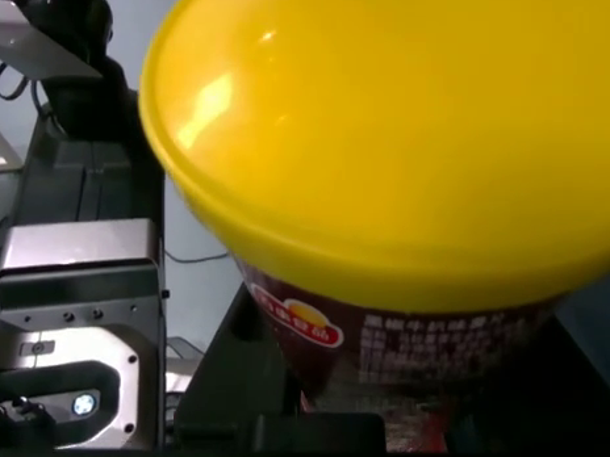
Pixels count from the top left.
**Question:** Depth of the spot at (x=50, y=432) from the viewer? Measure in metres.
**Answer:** 0.379m

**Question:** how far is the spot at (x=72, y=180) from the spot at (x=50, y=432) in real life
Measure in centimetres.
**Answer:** 25.1cm

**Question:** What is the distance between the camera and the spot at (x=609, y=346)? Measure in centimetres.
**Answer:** 27.3cm

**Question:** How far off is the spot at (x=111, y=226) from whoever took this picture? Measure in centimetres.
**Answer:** 45.5cm

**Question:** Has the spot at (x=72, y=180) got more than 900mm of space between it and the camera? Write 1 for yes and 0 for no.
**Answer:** 0

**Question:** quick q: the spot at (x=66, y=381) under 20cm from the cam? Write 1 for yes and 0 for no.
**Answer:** 0

